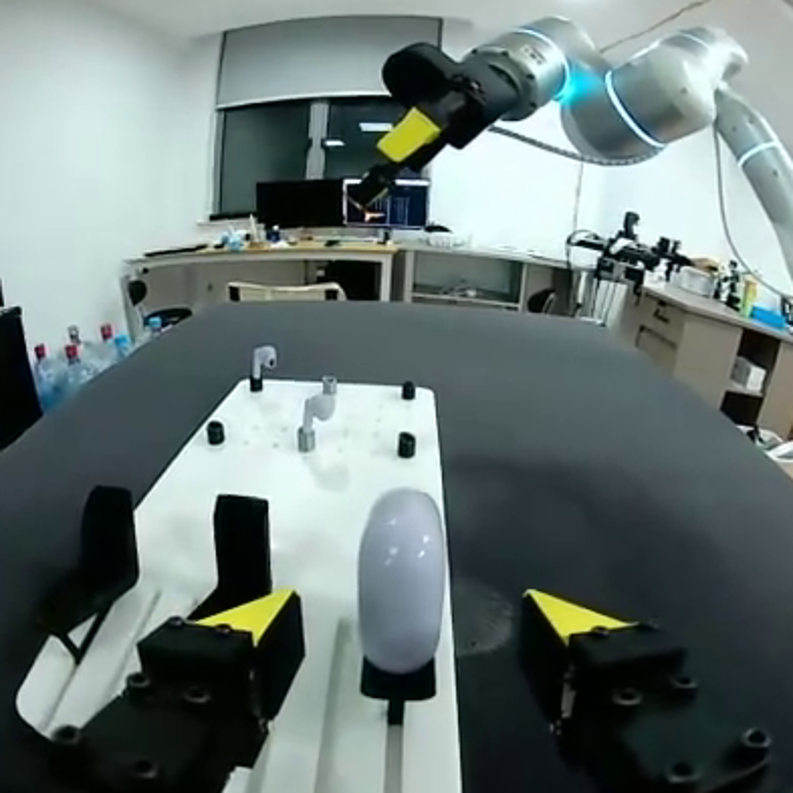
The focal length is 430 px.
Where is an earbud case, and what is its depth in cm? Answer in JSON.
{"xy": [402, 572], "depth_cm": 9.8}
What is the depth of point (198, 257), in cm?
198.4
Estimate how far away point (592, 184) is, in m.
2.388
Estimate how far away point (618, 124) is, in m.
0.298
